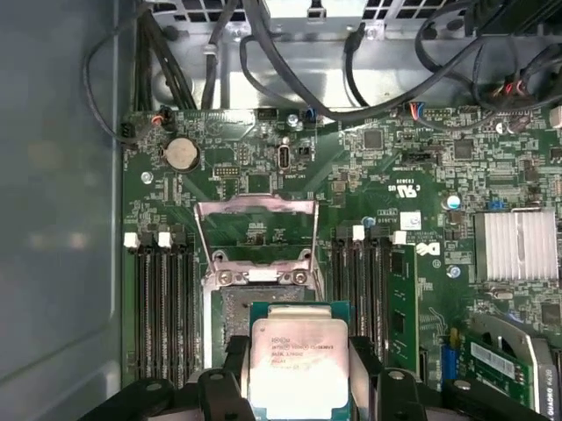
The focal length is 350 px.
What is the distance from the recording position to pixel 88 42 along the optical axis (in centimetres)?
19.1

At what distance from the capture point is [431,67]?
0.705ft

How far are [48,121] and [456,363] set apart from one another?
25.2 centimetres

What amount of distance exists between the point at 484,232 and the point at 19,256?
24.2 cm

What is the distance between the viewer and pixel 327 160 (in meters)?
0.224

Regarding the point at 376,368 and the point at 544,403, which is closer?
the point at 376,368

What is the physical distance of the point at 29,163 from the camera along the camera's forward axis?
0.471ft

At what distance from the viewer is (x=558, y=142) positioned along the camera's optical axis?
0.223m

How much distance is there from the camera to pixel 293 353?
153 millimetres

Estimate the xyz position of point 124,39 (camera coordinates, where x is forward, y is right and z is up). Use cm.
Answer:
(22.9, -10.3, 11.6)

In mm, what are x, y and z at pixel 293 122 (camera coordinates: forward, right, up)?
(224, 10, 59)

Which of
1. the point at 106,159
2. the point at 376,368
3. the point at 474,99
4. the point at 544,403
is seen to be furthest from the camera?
the point at 474,99

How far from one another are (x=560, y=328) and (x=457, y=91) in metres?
0.167

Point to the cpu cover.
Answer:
[255, 201]

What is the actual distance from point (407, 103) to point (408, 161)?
0.118ft

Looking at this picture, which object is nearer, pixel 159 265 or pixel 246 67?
pixel 159 265

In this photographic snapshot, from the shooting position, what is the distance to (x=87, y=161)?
0.190m

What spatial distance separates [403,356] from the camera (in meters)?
0.196
